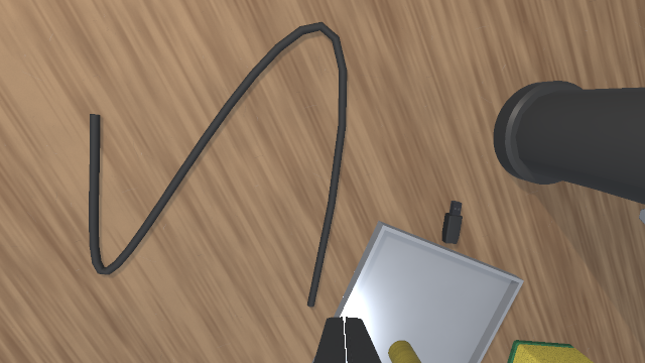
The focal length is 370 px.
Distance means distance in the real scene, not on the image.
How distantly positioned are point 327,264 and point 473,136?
17.3 cm

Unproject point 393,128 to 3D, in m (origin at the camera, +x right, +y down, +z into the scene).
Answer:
(0.061, -0.045, 0.320)

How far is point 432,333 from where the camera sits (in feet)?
1.195

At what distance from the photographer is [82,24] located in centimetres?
26.8

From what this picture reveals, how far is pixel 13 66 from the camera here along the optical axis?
0.267 meters

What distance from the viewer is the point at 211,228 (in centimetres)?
31.2

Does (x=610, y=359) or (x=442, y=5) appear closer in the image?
(x=442, y=5)

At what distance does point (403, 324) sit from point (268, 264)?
14.3cm

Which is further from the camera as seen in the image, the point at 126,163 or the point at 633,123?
the point at 126,163

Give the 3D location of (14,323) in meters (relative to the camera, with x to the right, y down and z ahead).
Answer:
(-0.249, 0.114, 0.303)

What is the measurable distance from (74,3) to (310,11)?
6.65 inches

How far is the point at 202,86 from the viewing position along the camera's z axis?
0.949 ft

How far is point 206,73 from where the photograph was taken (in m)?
0.288

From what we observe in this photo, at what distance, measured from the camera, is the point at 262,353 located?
0.343 meters

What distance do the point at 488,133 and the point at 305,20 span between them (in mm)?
186

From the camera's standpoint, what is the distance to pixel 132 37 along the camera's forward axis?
27.5 centimetres

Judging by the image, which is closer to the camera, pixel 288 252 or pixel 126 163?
pixel 126 163
